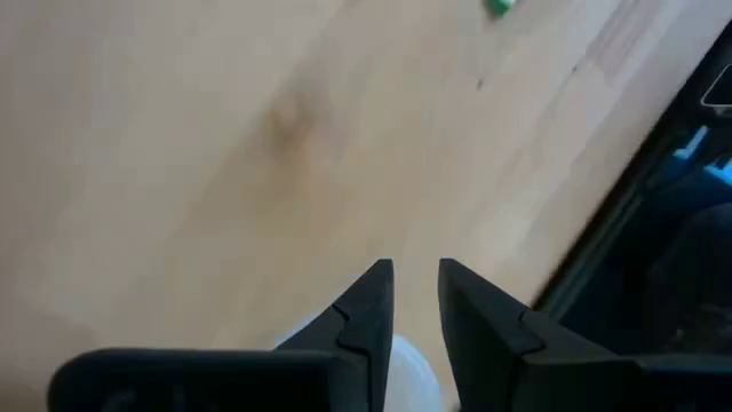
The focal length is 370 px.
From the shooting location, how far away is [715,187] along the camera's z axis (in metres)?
0.29

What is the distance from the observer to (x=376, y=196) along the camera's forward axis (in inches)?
8.84

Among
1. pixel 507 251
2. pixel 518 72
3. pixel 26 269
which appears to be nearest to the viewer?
pixel 26 269

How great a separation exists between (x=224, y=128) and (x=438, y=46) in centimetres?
13.2

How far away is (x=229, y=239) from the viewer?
0.20 meters

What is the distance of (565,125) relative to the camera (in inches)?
10.27

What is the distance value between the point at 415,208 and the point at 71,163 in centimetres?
18.2

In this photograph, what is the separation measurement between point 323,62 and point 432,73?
0.07 meters

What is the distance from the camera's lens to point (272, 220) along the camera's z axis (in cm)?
20.7

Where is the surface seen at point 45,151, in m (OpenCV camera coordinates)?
(-0.148, -0.026, 0.167)

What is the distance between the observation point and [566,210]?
27.6 cm

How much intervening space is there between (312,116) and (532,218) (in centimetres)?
17.2

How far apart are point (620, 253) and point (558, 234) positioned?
0.205ft

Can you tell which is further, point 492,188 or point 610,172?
point 610,172

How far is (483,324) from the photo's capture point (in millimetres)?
67

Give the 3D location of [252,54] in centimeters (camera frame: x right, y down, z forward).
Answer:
(-6.0, -7.9, 18.7)

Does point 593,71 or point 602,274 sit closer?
point 593,71

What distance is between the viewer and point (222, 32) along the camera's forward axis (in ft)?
0.59

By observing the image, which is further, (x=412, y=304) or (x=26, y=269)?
(x=412, y=304)

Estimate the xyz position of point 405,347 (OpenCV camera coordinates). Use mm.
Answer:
(19, 74, 197)

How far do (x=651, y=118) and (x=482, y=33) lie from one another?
16.7cm

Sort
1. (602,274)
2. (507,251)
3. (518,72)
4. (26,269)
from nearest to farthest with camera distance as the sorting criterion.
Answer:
(26,269) < (518,72) < (507,251) < (602,274)

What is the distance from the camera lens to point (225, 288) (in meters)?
0.21
